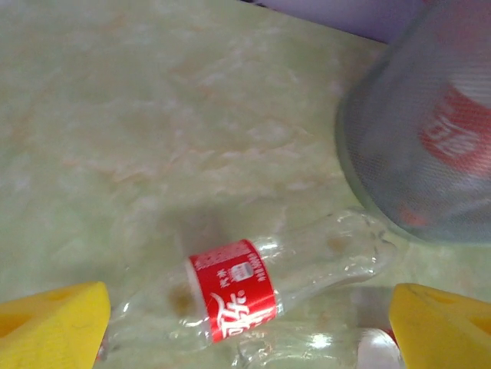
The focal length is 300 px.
Could you tell me how far to the left or right the red label at (460, 131) is from the fingers?
Relative to the jaws, the side-to-side position of the red label at (460, 131) is 0.137 m to the right.
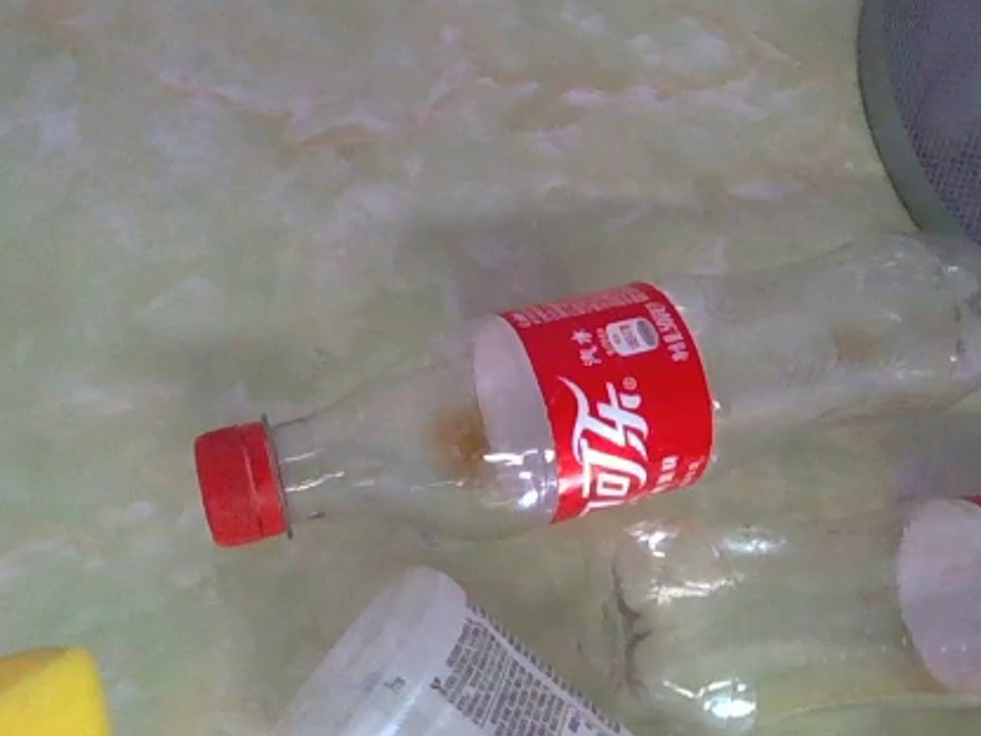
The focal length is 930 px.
Could you tell me how far to the left or right the red-labelled bottle at (602, 402) is from the fingers?
Relative to the jaws, the side-to-side position of the red-labelled bottle at (602, 402) is 0.009 m to the right.
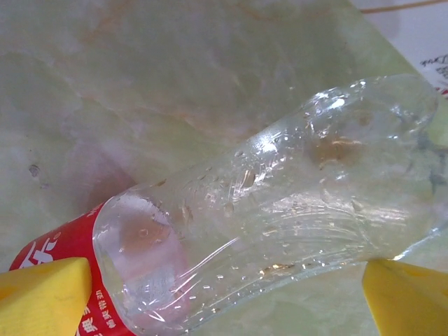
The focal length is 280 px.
Could you tell me how far to the left or right the red-label bottle is from the fingers?
Relative to the jaws, the side-to-side position of the red-label bottle is 0.024 m to the right.
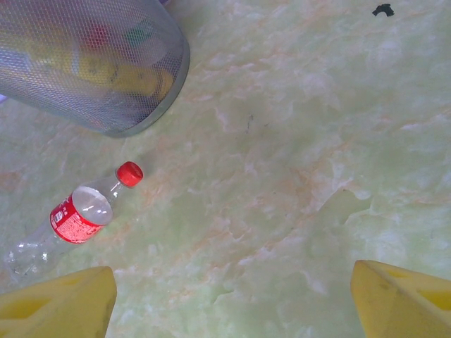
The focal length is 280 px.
Could you tell me how far to the left or right the red label at (64, 224) is from the fingers?
Relative to the jaws, the side-to-side position of the red label at (64, 224) is 0.209 m to the left.
